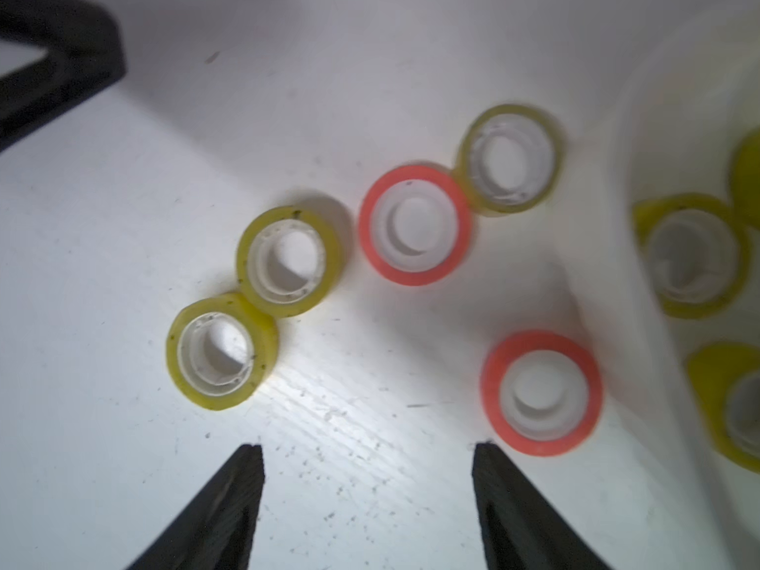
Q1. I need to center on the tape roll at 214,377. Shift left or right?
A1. Left.

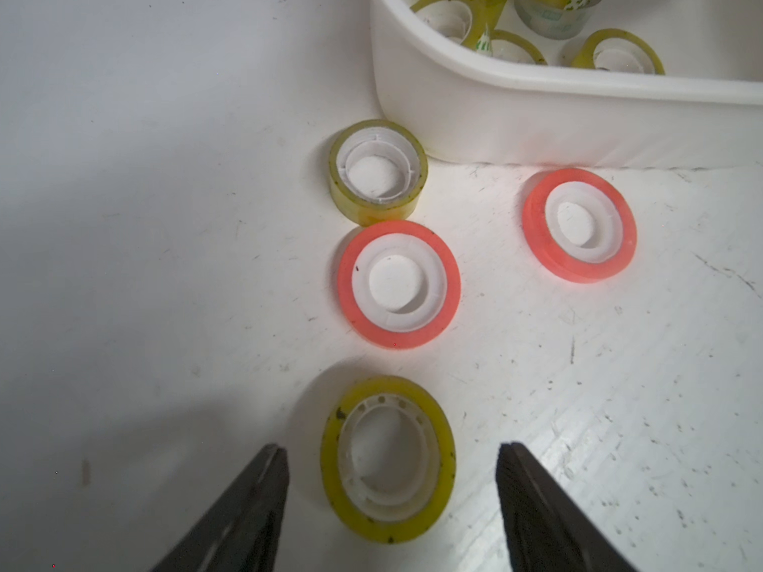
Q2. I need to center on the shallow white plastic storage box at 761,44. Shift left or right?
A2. Right.

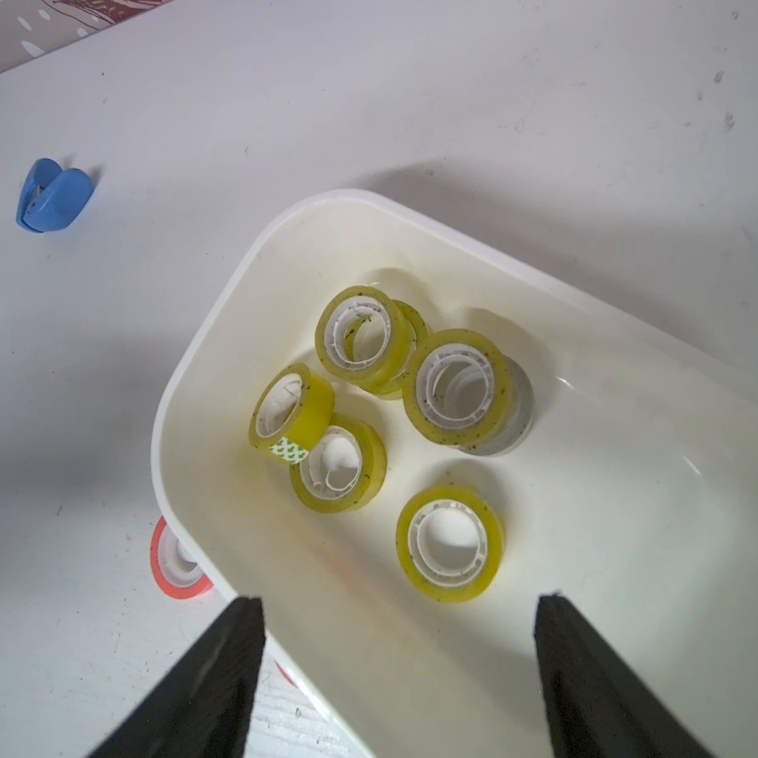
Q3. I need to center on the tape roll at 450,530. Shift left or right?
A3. Right.

